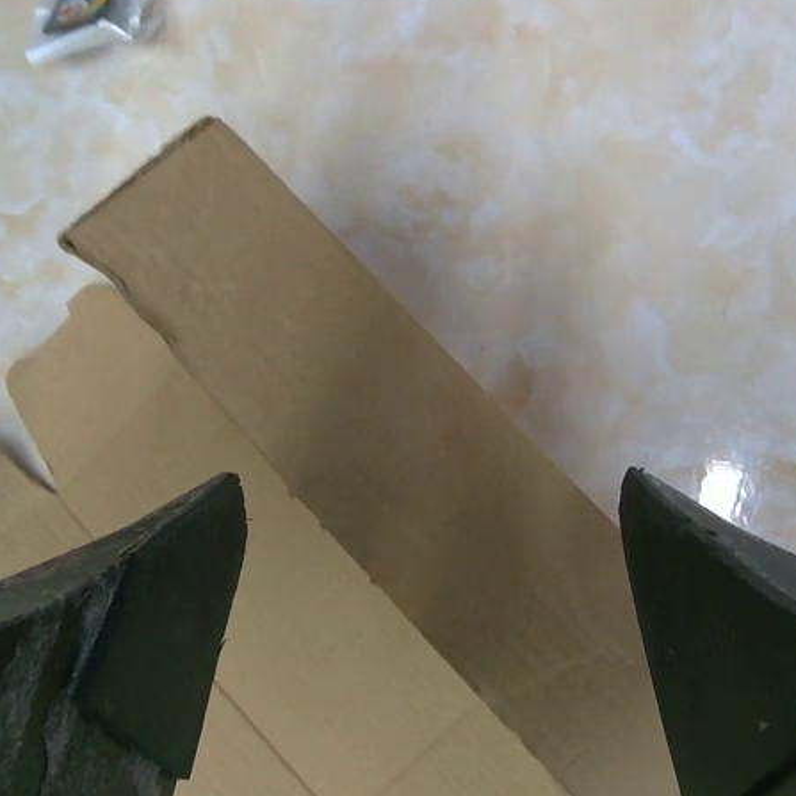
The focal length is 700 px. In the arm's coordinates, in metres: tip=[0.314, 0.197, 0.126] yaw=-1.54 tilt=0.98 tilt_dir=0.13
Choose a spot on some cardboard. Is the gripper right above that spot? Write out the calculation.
Cardboard: at (474, 613)
Going straight down, the gripper lands at: (445, 484)
Offset right in the picture ≈ 0.007 m
Offset up in the picture ≈ -0.029 m
Picture right, in the arm's axes = (cos(yaw), sin(yaw)) = (cos(-1.54), sin(-1.54)) = (0.031, -1.000)
Picture up, in the arm's axes = (-sin(yaw), cos(yaw)) = (1.000, 0.031)
Move = offset right × picture right + offset up × picture up = 0.007 × (0.031, -1.000) + (-0.029) × (1.000, 0.031) = (-0.029, -0.008) m
Target = tip + move = (0.314, 0.197) + (-0.029, -0.008) = (0.285, 0.189) m
Distance to move = √((-0.029)² + (-0.008)²) = 0.030 m
Lined up (within 0.02 m)? 0.030 ≥ 0.02, so no
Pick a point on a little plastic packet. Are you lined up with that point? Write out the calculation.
Little plastic packet: at (98, 4)
Going straight down, the gripper lands at: (445, 484)
Offset right in the picture ≈ -0.147 m
Offset up in the picture ≈ 0.180 m
Picture right, in the arm's axes = (cos(yaw), sin(yaw)) = (cos(-1.54), sin(-1.54)) = (0.031, -1.000)
Picture up, in the arm's axes = (-sin(yaw), cos(yaw)) = (1.000, 0.031)
Move = offset right × picture right + offset up × picture up = -0.147 × (0.031, -1.000) + 0.180 × (1.000, 0.031) = (0.175, 0.153) m
Target = tip + move = (0.314, 0.197) + (0.175, 0.153) = (0.489, 0.350) m
Distance to move = √(0.175² + 0.153²) = 0.232 m
Lined up (within 0.02 m)? 0.232 ≥ 0.02, so no
